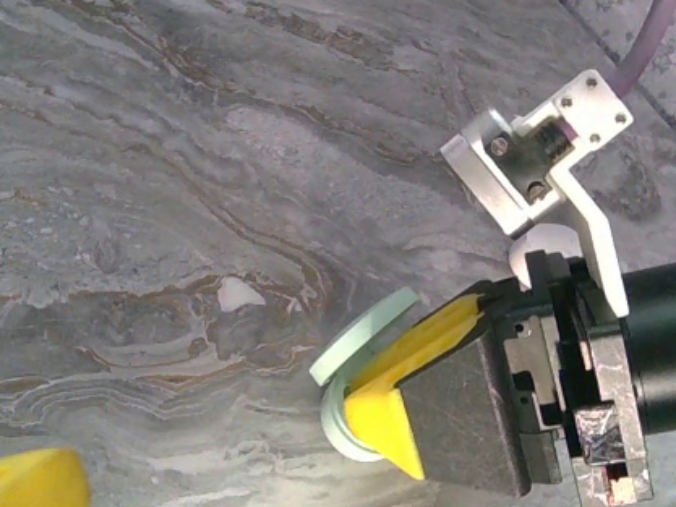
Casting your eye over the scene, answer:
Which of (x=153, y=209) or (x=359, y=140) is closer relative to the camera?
(x=153, y=209)

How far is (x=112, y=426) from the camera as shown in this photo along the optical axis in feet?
0.772

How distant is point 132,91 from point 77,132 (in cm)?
4.5

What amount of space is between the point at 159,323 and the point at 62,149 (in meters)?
0.098

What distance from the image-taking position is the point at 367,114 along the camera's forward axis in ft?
1.395

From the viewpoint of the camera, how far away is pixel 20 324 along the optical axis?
243 mm

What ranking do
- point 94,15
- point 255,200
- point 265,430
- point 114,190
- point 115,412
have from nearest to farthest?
point 115,412 → point 265,430 → point 114,190 → point 255,200 → point 94,15

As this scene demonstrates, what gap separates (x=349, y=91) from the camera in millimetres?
433

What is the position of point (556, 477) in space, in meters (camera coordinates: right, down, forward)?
(0.074, 0.076, 0.211)

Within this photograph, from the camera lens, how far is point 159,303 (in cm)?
27.3

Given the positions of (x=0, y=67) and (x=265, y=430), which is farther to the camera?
(x=0, y=67)

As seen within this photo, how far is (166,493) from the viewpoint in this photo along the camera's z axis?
229 mm

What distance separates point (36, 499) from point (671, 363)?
17.9 centimetres

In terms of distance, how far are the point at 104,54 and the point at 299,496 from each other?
25.0 cm

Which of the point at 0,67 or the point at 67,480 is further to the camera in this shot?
the point at 0,67

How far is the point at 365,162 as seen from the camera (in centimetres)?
39.3

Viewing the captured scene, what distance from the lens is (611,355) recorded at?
174 millimetres

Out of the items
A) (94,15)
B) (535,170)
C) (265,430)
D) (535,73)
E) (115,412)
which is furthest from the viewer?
(535,73)

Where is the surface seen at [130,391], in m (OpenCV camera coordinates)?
(-0.077, 0.051, 0.246)

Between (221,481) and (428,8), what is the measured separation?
0.474 metres

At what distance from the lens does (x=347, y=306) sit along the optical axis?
1.039 feet

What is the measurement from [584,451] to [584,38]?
2.189 feet

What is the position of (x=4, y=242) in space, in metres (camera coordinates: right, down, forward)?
(-0.131, -0.005, 0.260)
